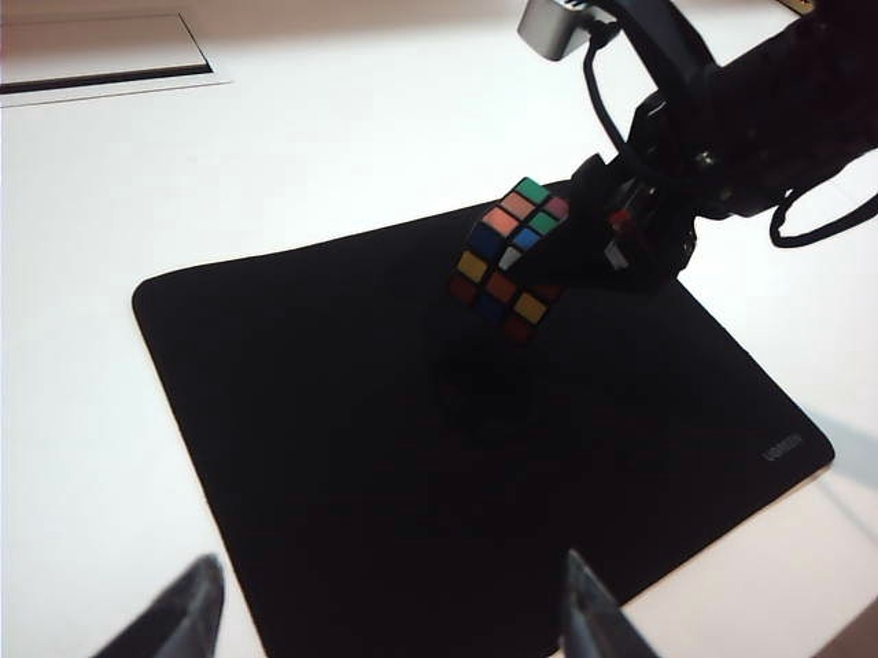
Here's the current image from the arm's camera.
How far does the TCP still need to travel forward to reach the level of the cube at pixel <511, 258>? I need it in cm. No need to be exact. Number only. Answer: 25
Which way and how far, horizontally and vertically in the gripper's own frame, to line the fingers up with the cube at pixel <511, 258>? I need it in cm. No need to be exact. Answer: 4 right, 5 down
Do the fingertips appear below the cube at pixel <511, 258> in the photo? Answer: yes
